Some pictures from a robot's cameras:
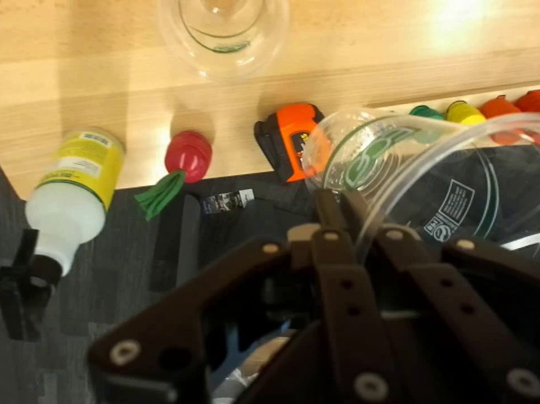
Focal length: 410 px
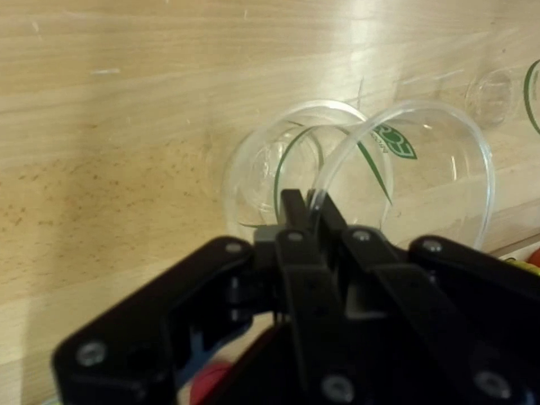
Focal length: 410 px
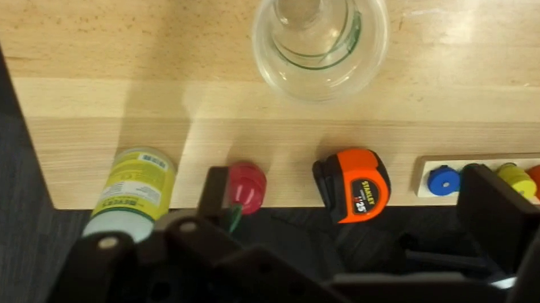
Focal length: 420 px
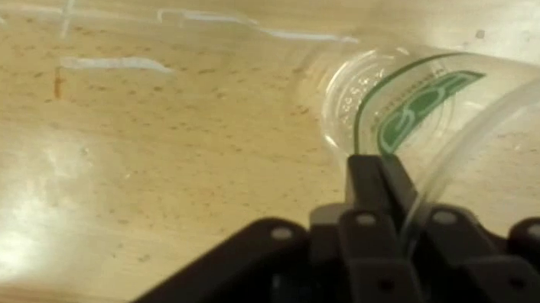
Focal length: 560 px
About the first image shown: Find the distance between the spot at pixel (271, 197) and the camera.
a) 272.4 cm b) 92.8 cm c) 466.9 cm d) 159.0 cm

d

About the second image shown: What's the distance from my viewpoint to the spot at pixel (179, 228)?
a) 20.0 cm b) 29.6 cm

b

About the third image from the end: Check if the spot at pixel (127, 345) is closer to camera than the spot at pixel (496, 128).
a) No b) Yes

b

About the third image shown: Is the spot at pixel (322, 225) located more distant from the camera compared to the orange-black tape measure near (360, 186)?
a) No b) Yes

b

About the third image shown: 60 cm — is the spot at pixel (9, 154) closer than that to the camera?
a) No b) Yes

a

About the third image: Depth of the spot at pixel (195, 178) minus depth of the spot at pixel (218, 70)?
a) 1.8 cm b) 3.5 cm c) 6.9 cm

c

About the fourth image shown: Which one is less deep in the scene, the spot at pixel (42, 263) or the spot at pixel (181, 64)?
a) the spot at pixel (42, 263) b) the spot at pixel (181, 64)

b

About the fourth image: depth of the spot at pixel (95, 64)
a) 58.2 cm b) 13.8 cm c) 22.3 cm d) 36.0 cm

c

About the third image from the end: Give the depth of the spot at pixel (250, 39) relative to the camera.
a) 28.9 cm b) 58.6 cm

a

